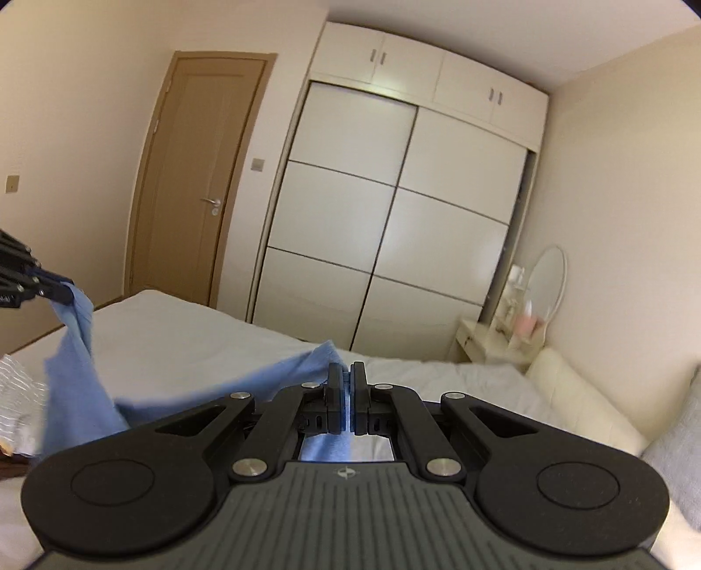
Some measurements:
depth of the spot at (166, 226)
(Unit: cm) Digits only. 229.4
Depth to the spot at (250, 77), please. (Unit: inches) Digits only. 80.2
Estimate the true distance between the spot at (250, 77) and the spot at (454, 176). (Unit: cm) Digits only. 177.3
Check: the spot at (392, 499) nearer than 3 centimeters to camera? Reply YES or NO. NO
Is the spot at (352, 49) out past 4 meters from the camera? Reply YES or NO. NO
